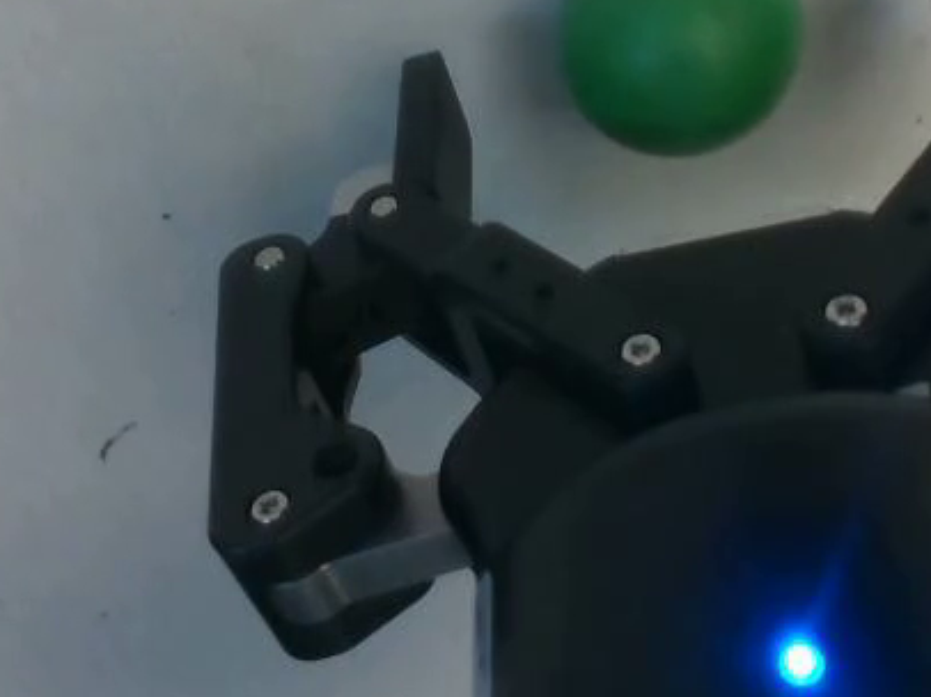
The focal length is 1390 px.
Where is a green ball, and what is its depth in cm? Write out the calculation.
Position in the image: (684, 19)
Opposite edges: (562, 30), (801, 30)
Size in pixels = 801 - 562 = 239 px
Actual size ≈ 3.9 cm
Depth = focal length × actual size / size in pixels = 1390 × 3.9 / 239 = 22.7 cm
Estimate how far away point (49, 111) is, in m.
0.268
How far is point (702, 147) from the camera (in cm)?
23.7
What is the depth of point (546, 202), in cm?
28.9
